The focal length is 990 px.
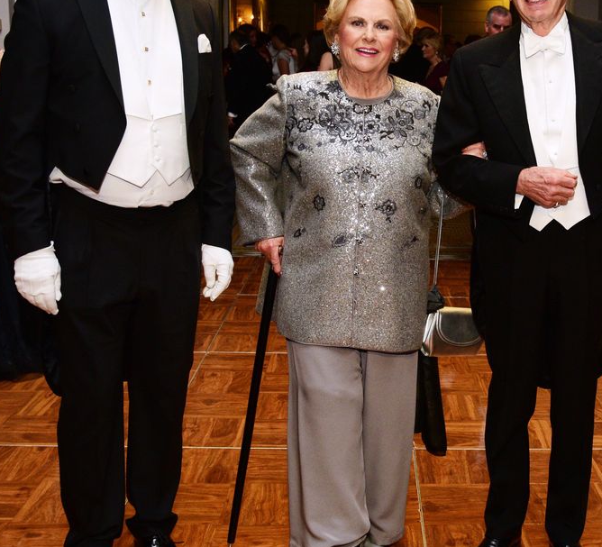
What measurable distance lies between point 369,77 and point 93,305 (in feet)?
2.63

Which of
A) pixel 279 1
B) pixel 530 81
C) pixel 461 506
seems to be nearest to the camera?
pixel 530 81

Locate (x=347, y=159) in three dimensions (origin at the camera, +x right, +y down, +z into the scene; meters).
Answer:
(0.11, -0.26, 2.25)

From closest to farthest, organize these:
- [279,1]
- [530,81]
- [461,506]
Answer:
[530,81], [461,506], [279,1]

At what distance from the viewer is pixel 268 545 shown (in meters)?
2.62

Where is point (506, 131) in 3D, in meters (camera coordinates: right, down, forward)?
(0.46, -0.32, 2.20)

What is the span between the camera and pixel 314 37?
5933mm

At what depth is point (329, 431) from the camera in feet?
7.60

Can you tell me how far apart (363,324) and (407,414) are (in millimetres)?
277

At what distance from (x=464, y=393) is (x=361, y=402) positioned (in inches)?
60.7

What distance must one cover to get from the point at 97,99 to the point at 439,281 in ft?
12.2

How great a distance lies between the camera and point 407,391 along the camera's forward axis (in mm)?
2393

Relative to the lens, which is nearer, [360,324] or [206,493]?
[360,324]

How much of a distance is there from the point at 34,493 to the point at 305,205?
1.28 meters

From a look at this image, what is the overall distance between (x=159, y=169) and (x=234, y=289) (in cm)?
348

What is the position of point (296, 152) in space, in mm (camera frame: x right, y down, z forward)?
(-11, -280, 2286)

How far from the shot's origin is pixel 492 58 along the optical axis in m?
2.22

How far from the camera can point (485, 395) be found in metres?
3.78

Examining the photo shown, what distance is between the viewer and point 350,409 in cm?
232

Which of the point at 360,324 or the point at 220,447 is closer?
the point at 360,324

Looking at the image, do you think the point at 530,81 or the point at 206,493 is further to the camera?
the point at 206,493

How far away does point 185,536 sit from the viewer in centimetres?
267

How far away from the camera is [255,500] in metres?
2.88
